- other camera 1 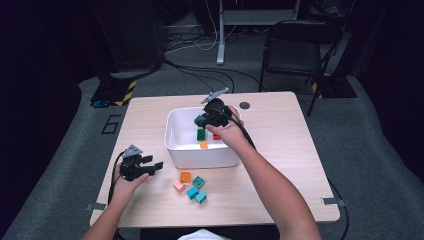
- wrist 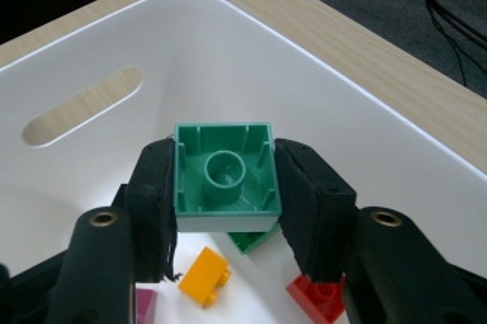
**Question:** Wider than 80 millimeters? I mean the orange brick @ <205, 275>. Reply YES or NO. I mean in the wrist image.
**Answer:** NO

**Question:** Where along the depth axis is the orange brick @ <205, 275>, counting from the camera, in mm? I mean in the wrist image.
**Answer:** 211 millimeters

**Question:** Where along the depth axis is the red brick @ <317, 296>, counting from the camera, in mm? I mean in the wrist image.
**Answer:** 205 millimeters

